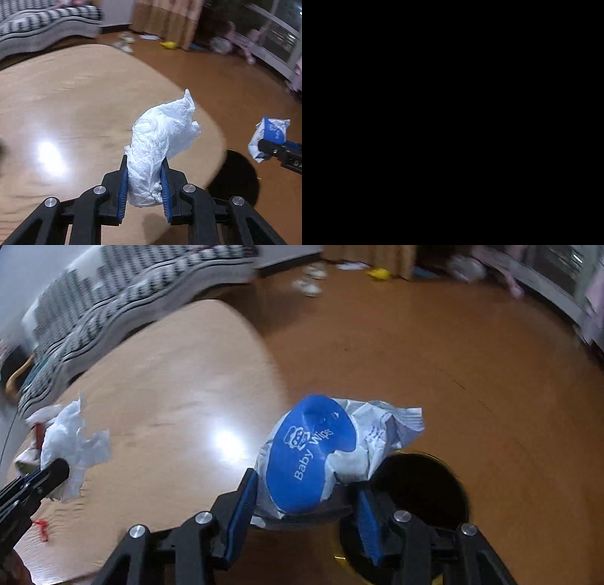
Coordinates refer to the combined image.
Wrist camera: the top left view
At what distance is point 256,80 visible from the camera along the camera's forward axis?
1.77 meters

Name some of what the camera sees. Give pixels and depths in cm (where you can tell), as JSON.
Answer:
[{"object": "counter", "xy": [58, 96], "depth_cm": 27.5}, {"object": "crumpled white plastic bag", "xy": [162, 143], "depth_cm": 11.6}, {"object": "striped sofa", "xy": [11, 20]}]

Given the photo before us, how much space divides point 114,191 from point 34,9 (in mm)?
1489

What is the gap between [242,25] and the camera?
2082 millimetres

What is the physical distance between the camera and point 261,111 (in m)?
1.25

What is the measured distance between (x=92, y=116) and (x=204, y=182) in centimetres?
20.7

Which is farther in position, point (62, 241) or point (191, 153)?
point (191, 153)

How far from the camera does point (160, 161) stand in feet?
0.36

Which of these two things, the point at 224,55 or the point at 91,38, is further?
the point at 224,55

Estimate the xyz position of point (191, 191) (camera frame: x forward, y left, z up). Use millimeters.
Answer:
(75, -21, -35)

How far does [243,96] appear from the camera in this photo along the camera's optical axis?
1.35 metres

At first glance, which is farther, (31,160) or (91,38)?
(91,38)

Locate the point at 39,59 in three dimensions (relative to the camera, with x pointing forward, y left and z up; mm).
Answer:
(360, 324, 184)

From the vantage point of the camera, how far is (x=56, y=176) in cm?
17.6

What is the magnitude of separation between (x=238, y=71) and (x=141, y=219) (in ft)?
6.88

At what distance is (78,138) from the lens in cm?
22.4

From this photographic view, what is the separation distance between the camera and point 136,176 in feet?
0.34

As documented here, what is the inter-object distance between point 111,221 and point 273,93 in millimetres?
2316
